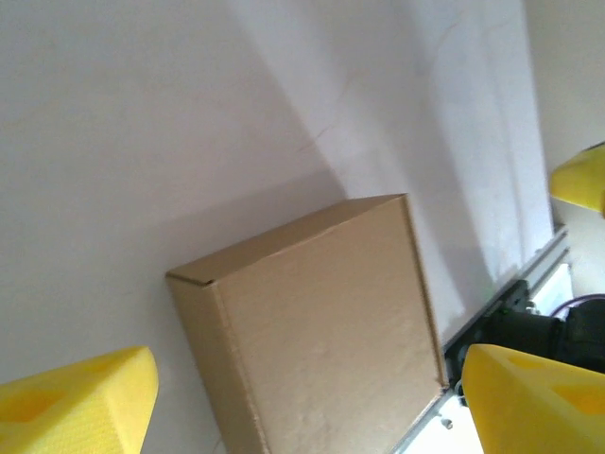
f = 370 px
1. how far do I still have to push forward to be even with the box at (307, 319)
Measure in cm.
8.4 centimeters
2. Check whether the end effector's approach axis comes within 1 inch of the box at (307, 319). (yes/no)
no
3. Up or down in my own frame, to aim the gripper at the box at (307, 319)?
down
